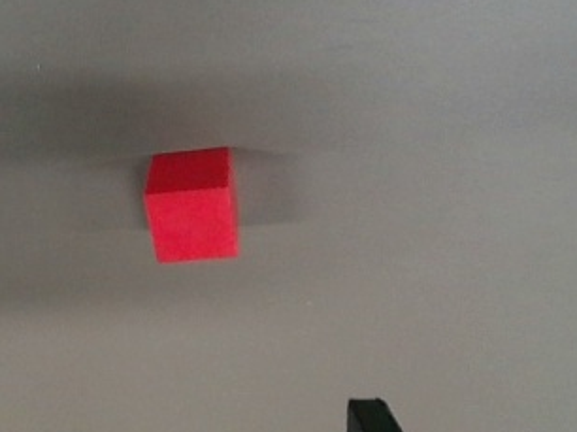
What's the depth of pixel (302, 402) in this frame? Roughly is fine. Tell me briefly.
Around 414 mm.
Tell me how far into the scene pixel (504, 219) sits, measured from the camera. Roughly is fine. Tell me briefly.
354 mm.
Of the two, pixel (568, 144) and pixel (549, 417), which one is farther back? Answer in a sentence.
It's pixel (549, 417).
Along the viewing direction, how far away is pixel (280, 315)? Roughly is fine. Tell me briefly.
Roughly 380 mm from the viewpoint.
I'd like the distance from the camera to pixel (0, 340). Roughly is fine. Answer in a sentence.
It's 381 mm away.
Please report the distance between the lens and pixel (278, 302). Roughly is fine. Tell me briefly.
Roughly 375 mm from the viewpoint.
